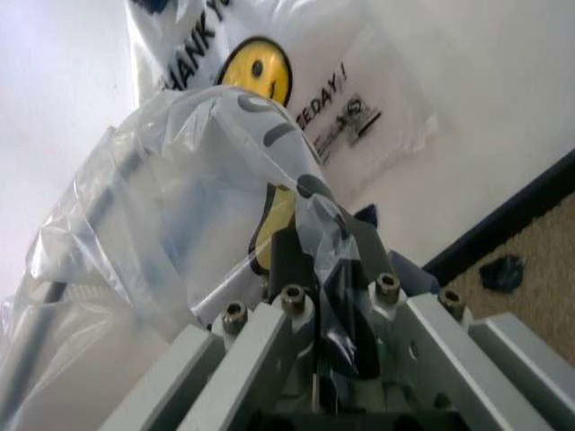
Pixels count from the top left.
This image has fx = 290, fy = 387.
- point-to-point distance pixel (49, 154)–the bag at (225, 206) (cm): 45.2
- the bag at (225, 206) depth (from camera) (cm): 15.9
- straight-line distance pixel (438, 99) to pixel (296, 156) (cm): 32.0
